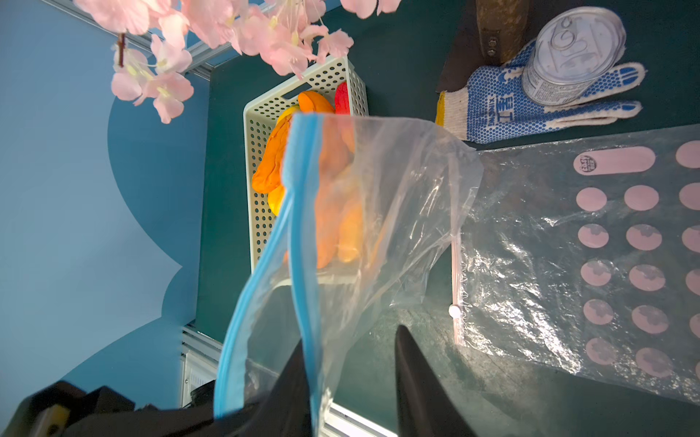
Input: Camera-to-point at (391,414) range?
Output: That's 39.8 cm.
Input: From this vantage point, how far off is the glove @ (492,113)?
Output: Around 33.5 cm.
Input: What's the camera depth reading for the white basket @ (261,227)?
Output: 48.0 cm.
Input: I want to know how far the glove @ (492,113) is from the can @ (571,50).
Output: Close to 9.5 cm.
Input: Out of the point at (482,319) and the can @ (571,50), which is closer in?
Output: Closer: the can @ (571,50)
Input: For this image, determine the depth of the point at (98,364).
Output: I'd estimate 56.4 cm.
